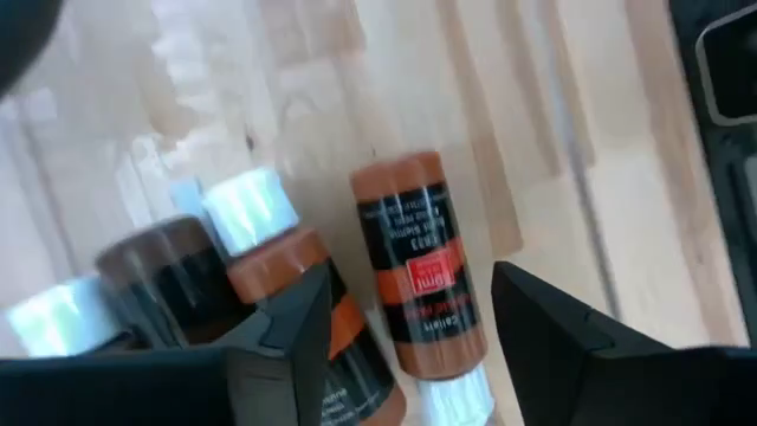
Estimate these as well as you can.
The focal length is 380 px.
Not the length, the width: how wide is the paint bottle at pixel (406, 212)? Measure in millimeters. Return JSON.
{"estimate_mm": 30}
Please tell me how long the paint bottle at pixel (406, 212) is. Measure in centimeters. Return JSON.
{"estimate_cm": 7.3}
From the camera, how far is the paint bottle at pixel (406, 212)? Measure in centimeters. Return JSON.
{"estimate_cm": 12.2}
